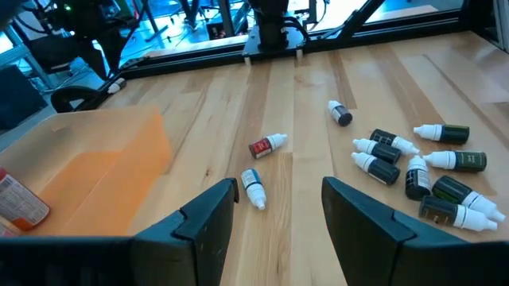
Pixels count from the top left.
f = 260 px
Input: If the robot picked up the white cap at pixel (441,159), would it need to carry it left or right to reach the red bottle at pixel (24,210)?
Output: Left.
Input: Would moving the gripper ahead by 20 cm leave its fingertips short of the white cap at pixel (441,159)?
Output: Nope.
Input: As the frame is displayed, does the red bottle at pixel (24,210) sit down or up from the white cap at pixel (441,159)?
Output: Down.
